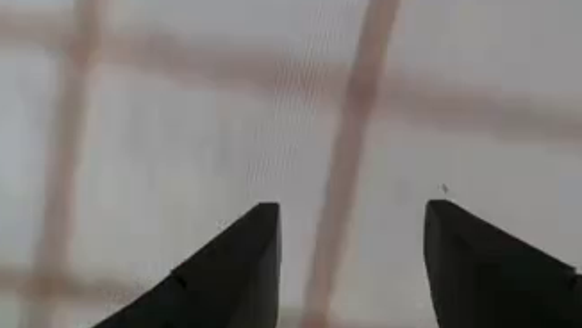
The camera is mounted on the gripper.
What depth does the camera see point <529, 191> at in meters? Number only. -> 0.143
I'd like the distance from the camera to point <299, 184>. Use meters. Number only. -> 0.144
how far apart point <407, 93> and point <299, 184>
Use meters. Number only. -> 0.035
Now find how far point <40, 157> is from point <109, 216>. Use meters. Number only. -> 0.023
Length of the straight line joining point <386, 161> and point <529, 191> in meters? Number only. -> 0.037
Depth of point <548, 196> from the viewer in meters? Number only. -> 0.143
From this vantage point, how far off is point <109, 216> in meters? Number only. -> 0.146
